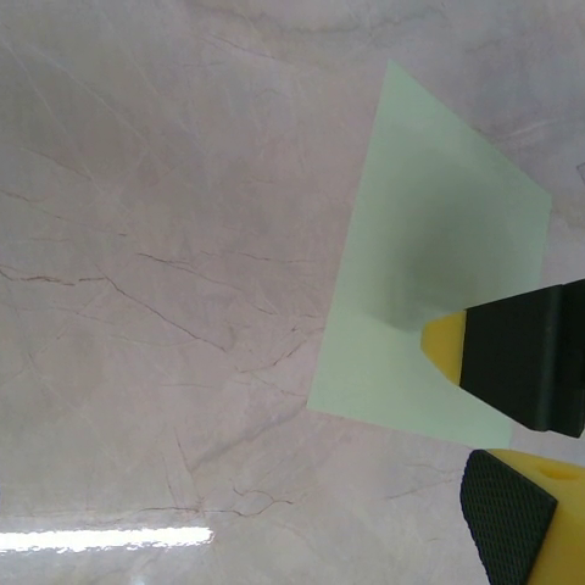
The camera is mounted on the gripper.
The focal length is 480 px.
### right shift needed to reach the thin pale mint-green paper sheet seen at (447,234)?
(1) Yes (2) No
1

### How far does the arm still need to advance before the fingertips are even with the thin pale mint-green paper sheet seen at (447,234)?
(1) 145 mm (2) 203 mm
2

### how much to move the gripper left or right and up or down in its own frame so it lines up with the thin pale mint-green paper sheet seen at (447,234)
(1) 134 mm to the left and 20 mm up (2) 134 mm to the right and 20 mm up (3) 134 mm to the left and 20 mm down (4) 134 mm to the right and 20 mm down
4

